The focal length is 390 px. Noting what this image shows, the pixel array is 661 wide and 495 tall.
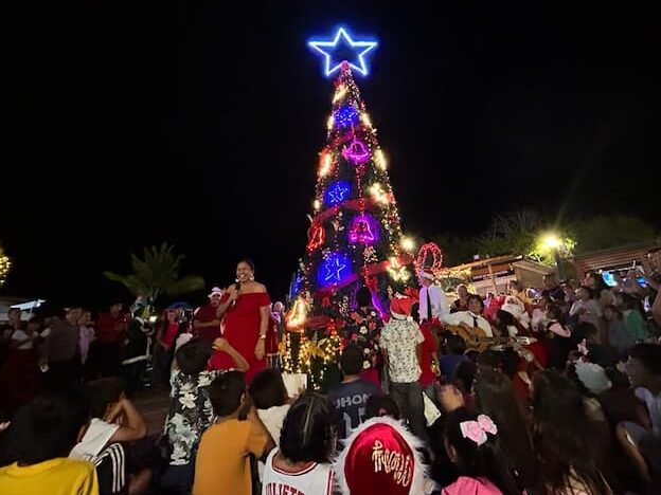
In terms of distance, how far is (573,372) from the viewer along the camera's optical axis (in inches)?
188

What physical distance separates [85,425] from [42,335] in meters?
6.52

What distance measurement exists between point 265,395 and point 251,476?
71cm

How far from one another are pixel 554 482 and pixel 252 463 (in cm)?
194

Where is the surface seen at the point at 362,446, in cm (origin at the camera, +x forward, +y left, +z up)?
(222, -19, -113)

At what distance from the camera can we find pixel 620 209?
126 feet

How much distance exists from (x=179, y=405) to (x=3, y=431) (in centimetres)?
128

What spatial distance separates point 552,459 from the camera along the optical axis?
87.6 inches

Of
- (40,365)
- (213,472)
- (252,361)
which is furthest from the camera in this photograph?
(40,365)

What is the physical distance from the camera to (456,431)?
94.7 inches

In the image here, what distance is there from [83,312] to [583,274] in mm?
24441

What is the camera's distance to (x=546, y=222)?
1616 inches

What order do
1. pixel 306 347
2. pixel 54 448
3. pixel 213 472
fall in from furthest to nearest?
pixel 306 347 → pixel 213 472 → pixel 54 448

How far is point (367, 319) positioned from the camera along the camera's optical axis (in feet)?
27.9

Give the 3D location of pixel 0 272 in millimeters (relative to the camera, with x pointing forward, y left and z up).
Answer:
(23767, 19218, -1453)

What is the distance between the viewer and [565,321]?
7.69 m

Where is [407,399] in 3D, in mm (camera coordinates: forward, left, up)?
(4924, -974, -1920)

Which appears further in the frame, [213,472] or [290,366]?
[290,366]

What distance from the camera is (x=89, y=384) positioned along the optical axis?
309 centimetres

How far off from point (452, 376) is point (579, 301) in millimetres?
4206

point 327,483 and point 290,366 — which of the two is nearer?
point 327,483

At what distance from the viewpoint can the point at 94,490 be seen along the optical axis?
1.92 meters

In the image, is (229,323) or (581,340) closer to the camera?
(229,323)
